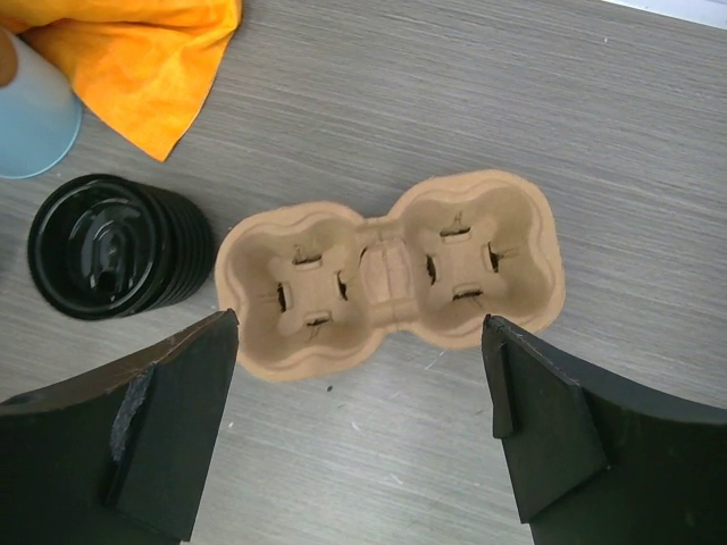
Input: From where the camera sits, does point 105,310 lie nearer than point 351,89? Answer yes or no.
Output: Yes.
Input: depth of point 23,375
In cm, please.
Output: 34.9 centimetres.
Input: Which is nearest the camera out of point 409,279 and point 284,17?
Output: Point 409,279.
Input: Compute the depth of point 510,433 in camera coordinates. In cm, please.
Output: 12.0 centimetres.
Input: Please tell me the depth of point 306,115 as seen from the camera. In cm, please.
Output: 35.9 centimetres.
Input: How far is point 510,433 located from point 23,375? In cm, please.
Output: 38.7 centimetres.
